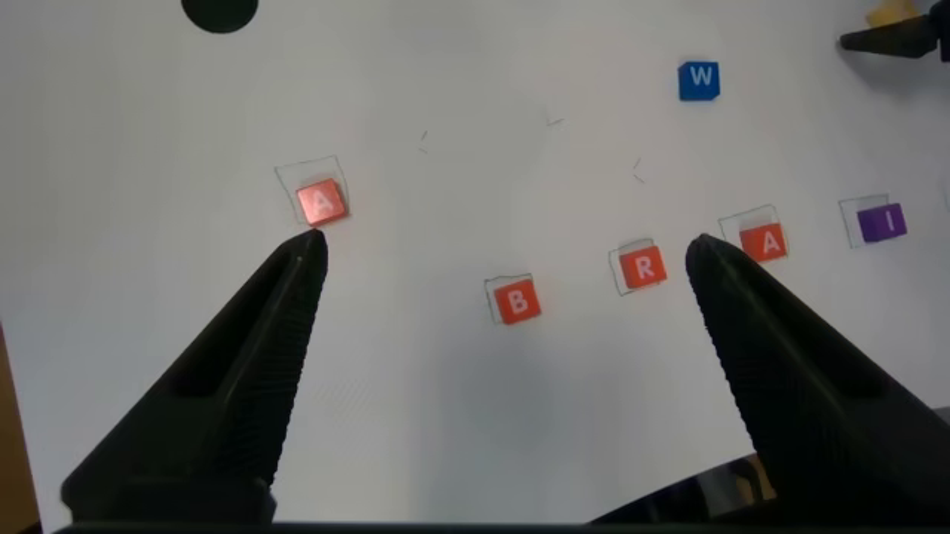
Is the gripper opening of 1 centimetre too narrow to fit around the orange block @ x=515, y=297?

Yep.

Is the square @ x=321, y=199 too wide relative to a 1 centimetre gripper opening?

Yep.

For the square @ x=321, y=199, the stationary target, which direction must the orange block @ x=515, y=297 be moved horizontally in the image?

Left.

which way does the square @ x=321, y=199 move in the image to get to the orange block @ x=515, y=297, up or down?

Down.

